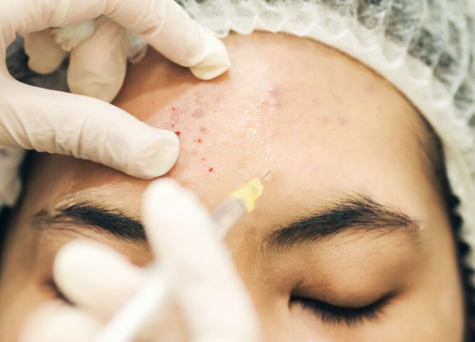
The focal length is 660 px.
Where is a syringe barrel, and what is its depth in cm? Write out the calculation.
Position in the image: (229, 214)
Edges: (218, 234), (240, 198)
Apparent span = √((240 − 218)² + (234 − 198)²) = 42 px
True span ≈ 1.0 cm
Depth = focal length × true span / apparent span = 660 × 1.0 / 42 = 15.7 cm
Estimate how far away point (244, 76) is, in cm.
21.7
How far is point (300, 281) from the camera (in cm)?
20.5
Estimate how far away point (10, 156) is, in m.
0.238
